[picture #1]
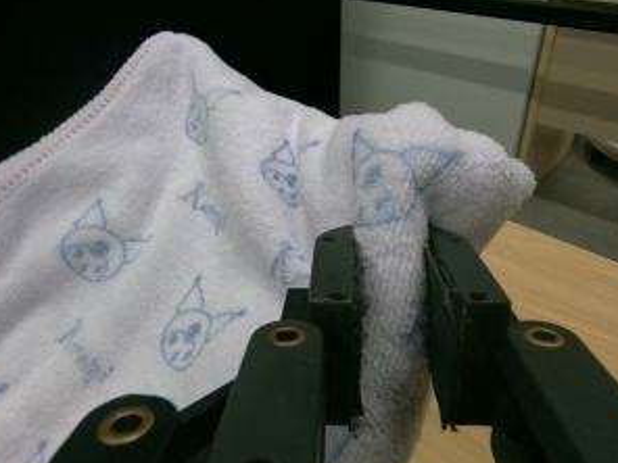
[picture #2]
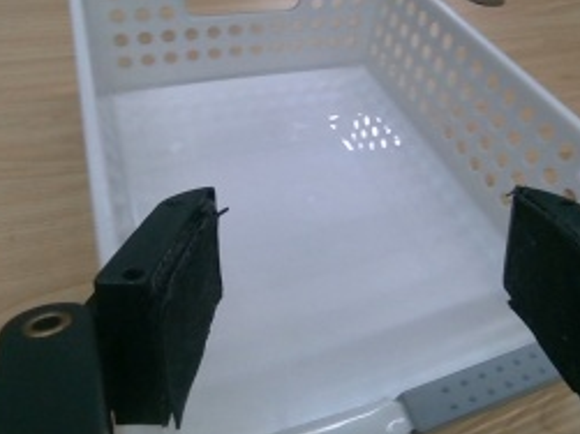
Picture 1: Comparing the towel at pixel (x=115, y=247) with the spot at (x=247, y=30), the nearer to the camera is the towel at pixel (x=115, y=247).
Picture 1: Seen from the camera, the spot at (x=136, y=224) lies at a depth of 0.144 m.
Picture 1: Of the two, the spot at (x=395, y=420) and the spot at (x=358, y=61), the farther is the spot at (x=358, y=61).
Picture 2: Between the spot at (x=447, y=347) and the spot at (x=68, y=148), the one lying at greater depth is the spot at (x=68, y=148).
